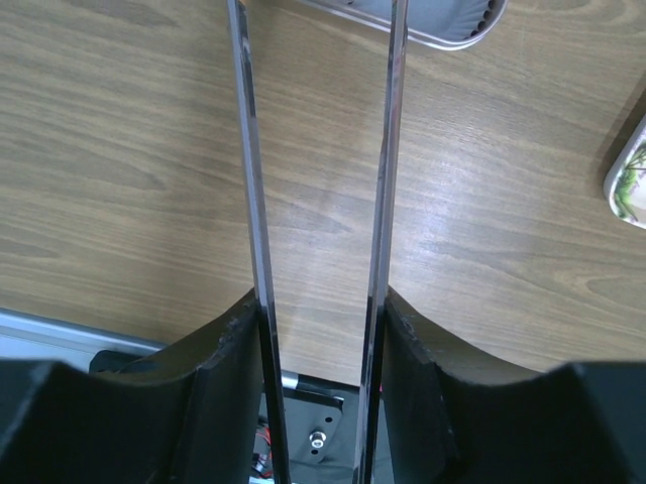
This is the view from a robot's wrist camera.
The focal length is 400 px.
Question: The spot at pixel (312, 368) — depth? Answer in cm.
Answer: Approximately 31.6 centimeters.

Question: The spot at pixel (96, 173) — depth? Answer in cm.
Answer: Approximately 24.5 centimeters.

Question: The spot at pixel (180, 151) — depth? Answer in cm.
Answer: Approximately 24.2 centimeters.

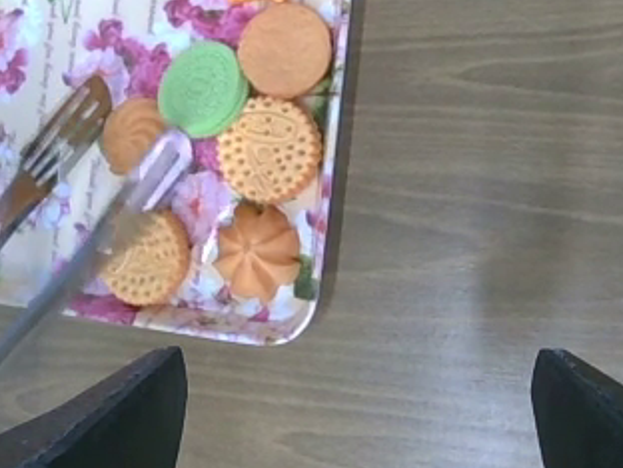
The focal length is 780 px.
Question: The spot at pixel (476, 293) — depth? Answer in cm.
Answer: Approximately 32.8 centimeters.

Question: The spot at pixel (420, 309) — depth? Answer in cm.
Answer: Approximately 33.6 centimeters.

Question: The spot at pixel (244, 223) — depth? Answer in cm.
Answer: Approximately 35.6 centimeters.

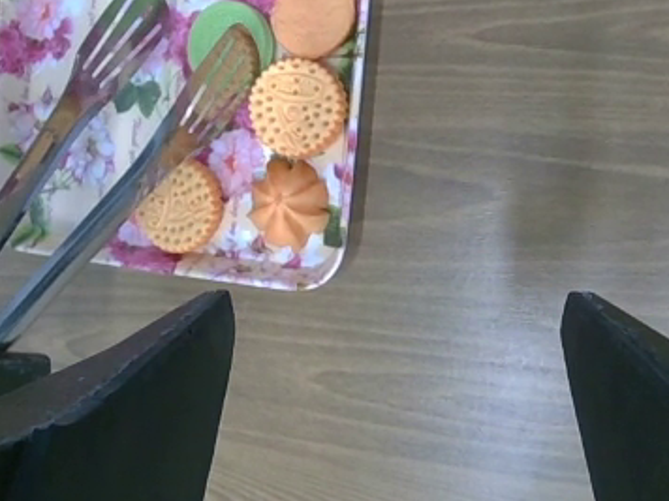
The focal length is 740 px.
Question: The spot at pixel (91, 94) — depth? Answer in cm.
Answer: Approximately 39.1 centimeters.

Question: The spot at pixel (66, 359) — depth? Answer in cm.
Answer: Approximately 42.6 centimeters.

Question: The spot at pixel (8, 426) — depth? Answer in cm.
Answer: Approximately 8.4 centimeters.

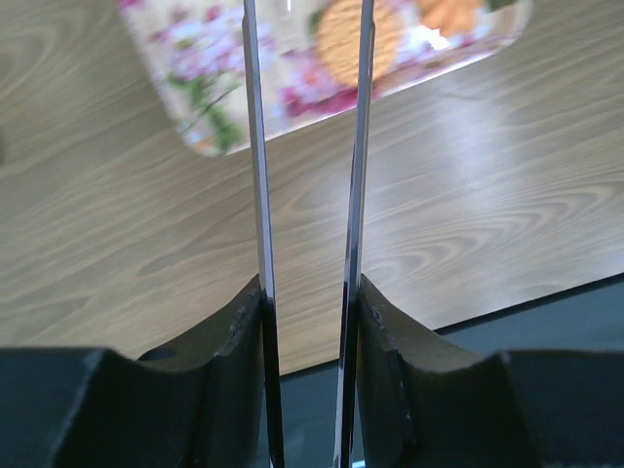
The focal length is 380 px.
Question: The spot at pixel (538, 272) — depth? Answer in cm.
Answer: Approximately 29.4 centimeters.

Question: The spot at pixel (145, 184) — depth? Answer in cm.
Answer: Approximately 26.9 centimeters.

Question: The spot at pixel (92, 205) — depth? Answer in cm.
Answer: Approximately 27.6 centimeters.

